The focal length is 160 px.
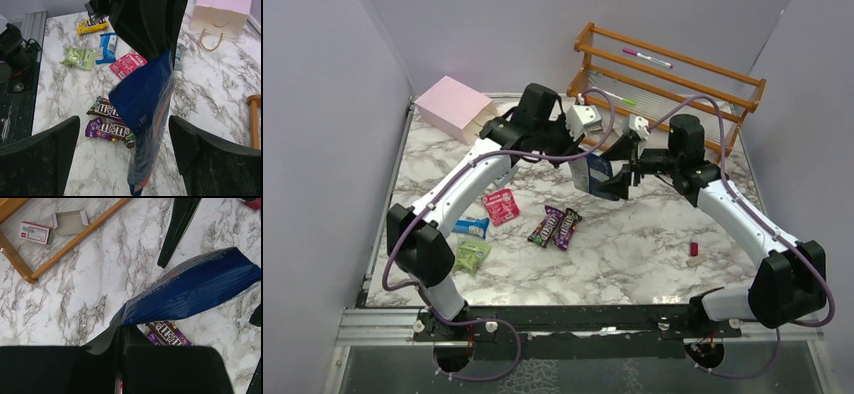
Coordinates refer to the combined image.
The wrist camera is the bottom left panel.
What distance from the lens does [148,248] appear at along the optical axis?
0.378 m

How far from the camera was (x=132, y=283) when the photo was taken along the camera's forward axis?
0.377 meters

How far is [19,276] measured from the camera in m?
0.394

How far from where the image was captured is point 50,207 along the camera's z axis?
0.395m

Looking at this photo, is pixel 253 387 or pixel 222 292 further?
pixel 253 387

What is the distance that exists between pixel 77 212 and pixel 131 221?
131mm

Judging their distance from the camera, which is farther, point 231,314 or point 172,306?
point 231,314

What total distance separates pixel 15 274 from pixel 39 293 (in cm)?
8.0

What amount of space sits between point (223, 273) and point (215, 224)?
35.3 centimetres

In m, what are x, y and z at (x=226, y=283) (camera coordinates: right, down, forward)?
(0.053, -0.008, 0.089)

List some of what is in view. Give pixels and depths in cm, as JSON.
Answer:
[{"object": "big blue cookie bag", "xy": [196, 290], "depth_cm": 9.4}]

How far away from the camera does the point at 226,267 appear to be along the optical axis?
0.092m

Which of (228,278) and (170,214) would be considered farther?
(170,214)

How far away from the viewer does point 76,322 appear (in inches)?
15.00

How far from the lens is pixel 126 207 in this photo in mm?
385

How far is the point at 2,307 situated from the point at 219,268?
48.1cm

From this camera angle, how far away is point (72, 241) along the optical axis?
36.2cm

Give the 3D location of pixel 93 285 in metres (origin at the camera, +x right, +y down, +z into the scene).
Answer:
(-0.093, -0.030, 0.382)
